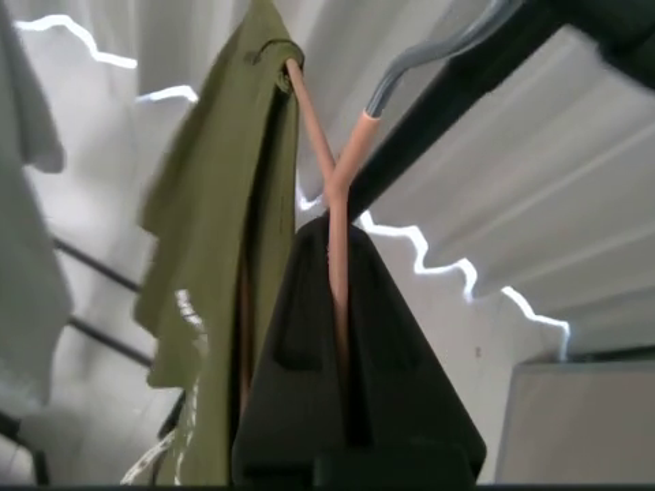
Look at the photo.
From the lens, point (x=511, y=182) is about 103.6 centimetres away.
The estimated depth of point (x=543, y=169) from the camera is 96.9 centimetres.
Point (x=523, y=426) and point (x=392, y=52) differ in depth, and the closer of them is point (x=392, y=52).
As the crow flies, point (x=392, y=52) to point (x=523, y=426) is 109.6 centimetres.
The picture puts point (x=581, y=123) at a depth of 84.7 centimetres.
